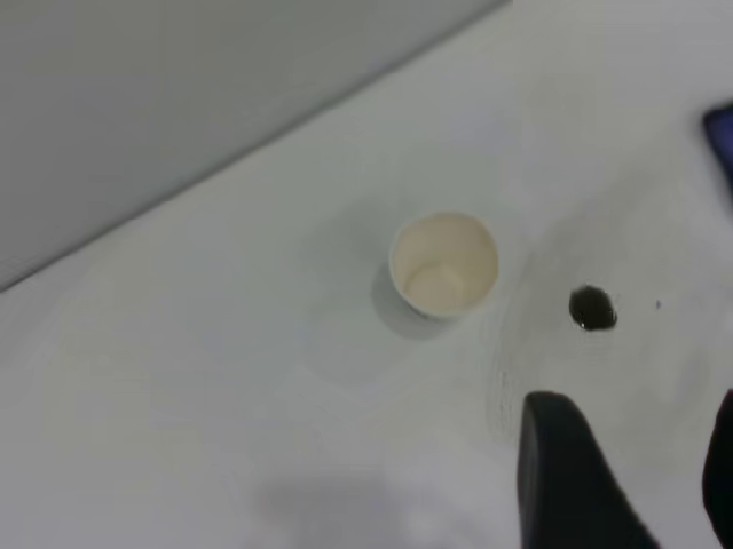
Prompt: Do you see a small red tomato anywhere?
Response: no

Prompt: How far away from the viewer does the spot at pixel (265, 389) sit? In cm, please.
Response: 66 cm

Prompt: Check whether the distance from the camera to the spot at pixel (450, 61) is below 40 cm.
Response: no

